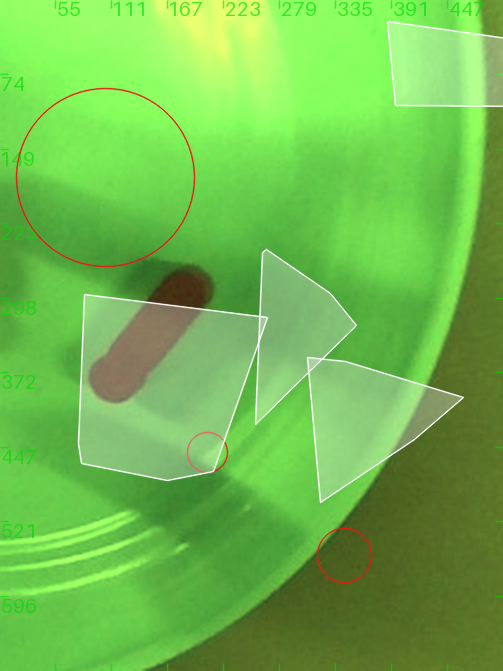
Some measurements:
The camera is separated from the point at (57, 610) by 0.16 meters.
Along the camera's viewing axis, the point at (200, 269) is 0.16 meters out.
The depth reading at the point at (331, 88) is 0.15 meters.
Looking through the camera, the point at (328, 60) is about 0.15 meters away.
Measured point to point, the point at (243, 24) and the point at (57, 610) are 0.11 meters apart.
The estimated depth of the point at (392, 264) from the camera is 0.14 meters.
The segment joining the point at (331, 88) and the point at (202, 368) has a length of 0.05 meters.
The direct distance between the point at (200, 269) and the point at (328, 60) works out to 0.04 meters.
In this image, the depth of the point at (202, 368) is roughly 0.16 meters.
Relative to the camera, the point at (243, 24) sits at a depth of 0.15 meters.
